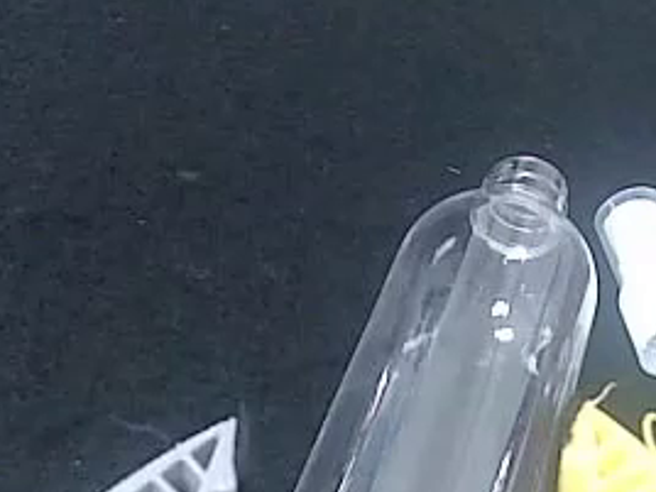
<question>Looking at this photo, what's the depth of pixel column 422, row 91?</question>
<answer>31.9 cm</answer>
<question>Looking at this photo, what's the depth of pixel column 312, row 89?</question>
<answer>31.4 cm</answer>
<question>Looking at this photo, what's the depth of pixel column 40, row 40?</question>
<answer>31.3 cm</answer>
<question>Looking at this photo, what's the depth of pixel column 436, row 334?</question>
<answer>16.3 cm</answer>
